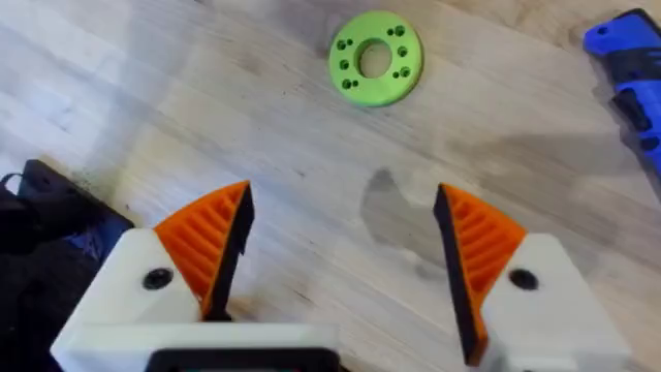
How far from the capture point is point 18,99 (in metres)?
0.556

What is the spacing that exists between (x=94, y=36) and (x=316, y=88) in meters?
0.329

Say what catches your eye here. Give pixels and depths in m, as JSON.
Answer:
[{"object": "disc", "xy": [375, 59], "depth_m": 0.376}]

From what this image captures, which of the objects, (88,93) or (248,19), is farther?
(88,93)

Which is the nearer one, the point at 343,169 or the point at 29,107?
the point at 343,169

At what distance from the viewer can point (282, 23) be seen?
0.413 m

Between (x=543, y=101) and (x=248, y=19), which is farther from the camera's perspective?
(x=248, y=19)

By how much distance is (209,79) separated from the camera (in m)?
0.447

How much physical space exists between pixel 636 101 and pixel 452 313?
0.771ft

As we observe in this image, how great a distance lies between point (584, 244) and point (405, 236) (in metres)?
0.155

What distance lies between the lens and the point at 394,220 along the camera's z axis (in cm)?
38.4

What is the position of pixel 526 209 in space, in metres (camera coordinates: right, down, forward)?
(0.174, 0.026, 0.344)

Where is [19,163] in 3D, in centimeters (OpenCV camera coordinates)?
(-47.2, -2.5, 56.4)

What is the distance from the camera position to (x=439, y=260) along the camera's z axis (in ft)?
1.218

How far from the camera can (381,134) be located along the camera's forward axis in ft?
1.258

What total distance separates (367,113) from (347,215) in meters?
0.109

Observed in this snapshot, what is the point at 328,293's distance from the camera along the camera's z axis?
16.18 inches

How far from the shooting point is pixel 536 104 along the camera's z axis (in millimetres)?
337
